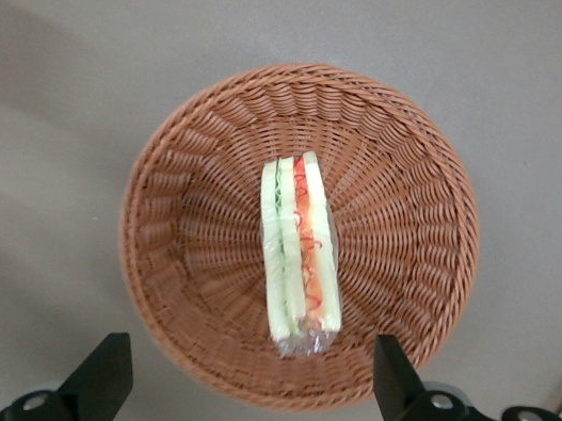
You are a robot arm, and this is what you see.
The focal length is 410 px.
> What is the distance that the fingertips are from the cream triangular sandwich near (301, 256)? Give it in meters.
Roughly 0.131 m
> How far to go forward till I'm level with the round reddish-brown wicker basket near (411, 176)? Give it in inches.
Roughly 8.1 in
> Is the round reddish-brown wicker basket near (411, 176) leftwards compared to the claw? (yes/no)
No
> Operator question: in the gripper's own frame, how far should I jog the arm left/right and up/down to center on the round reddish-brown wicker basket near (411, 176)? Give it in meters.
Right: 0.121 m; up: 0.047 m
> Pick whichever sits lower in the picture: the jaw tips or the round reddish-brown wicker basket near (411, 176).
The jaw tips
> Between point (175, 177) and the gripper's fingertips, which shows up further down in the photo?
The gripper's fingertips
